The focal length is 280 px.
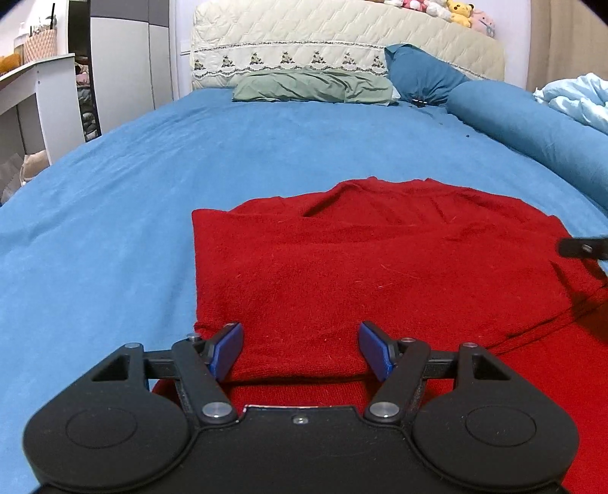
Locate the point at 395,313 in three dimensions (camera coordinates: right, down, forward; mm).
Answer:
(54, 29, 160)

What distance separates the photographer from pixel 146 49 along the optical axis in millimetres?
976

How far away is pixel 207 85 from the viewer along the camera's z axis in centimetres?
129.2

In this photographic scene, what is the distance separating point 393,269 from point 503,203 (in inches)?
9.38

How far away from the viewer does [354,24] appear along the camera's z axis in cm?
110.8

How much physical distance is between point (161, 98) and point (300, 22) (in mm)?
883

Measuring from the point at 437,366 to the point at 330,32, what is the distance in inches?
65.38

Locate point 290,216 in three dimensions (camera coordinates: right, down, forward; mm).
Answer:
(-12, -41, 239)

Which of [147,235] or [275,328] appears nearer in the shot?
[275,328]

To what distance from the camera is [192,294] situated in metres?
0.18

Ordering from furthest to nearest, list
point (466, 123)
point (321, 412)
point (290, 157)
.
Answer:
point (466, 123), point (290, 157), point (321, 412)

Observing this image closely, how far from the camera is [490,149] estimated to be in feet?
1.89

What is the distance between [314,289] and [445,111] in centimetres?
129.0

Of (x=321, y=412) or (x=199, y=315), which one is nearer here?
(x=321, y=412)

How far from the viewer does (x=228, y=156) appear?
0.39 metres

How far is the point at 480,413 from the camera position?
0.171 feet

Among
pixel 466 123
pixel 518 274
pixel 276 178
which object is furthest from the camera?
pixel 466 123

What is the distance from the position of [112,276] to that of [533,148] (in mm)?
904

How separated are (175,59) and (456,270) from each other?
1.92 m

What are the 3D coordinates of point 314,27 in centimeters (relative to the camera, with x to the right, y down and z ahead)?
(5.5, -127.6, 112.6)

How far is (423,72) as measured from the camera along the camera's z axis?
3.603 ft

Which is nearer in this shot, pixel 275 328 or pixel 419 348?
pixel 419 348

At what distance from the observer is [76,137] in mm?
615
